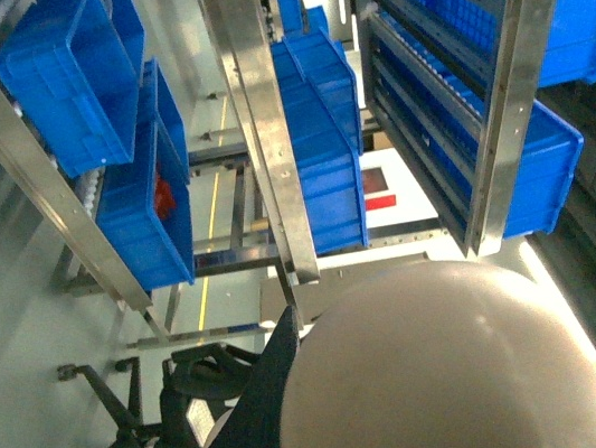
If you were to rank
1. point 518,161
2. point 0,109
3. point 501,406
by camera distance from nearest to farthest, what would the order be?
point 501,406, point 0,109, point 518,161

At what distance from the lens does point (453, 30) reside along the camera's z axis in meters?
1.318

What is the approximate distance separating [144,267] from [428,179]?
1069 mm

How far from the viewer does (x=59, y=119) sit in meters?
1.053

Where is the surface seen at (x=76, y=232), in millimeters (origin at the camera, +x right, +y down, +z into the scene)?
(-586, 22, 1182)

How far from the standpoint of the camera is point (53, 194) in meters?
1.087

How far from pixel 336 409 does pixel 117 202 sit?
51.92 inches

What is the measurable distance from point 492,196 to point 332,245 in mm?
477

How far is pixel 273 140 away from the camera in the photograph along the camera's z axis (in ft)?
3.474

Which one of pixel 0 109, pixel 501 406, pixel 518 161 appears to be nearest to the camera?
pixel 501 406

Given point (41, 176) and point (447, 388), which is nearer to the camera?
point (447, 388)

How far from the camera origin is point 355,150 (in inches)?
44.24

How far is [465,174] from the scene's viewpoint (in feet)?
4.588

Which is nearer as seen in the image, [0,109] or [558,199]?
[0,109]

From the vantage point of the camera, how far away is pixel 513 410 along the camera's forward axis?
0.209ft

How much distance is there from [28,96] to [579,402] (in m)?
1.184

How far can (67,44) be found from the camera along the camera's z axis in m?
0.952

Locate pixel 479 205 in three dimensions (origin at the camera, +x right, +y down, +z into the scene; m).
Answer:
(0.533, -0.055, 1.330)

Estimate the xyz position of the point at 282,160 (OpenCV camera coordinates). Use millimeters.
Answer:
(-38, -155, 1100)

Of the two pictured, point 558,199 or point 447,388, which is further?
point 558,199

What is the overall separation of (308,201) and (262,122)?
0.948ft

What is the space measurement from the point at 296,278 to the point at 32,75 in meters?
0.883

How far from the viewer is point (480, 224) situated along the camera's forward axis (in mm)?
1386
